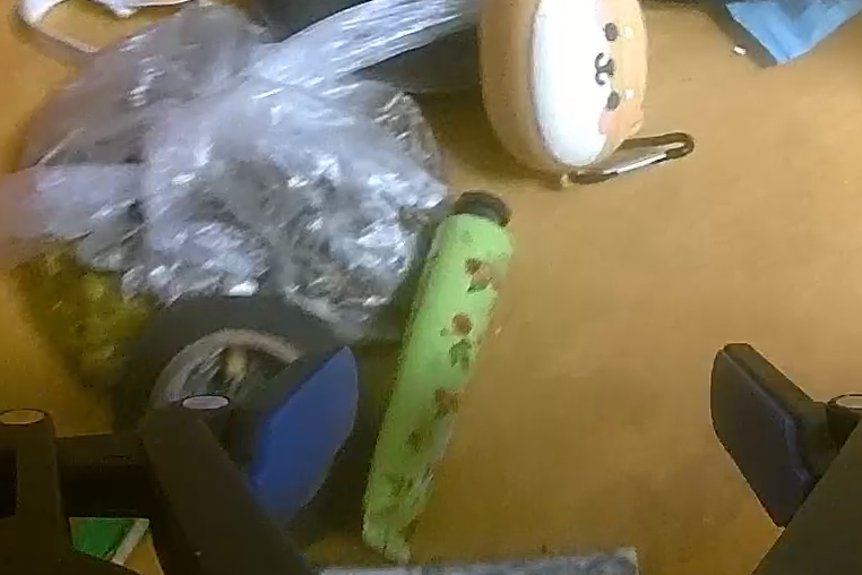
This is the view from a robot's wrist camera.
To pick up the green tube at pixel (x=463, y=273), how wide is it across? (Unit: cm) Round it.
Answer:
2 cm
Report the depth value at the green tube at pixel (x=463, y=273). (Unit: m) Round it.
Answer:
0.22 m
